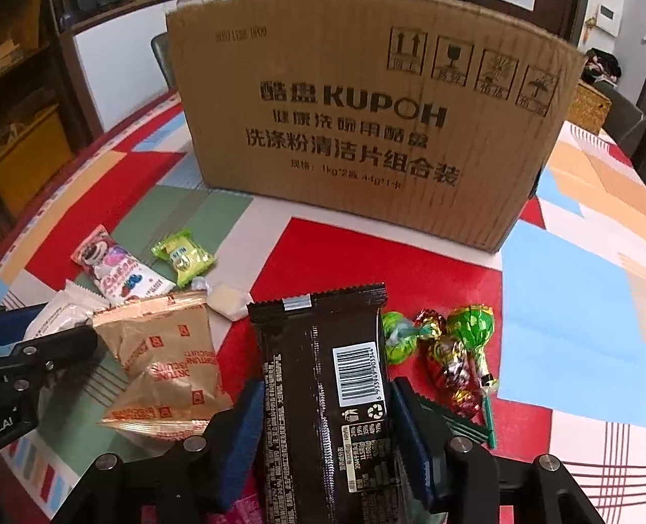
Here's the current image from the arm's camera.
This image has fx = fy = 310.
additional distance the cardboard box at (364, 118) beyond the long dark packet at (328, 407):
5.3 centimetres
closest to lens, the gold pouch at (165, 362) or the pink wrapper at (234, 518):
the pink wrapper
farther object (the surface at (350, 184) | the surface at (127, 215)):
the surface at (127, 215)
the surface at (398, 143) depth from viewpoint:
16.0 centimetres
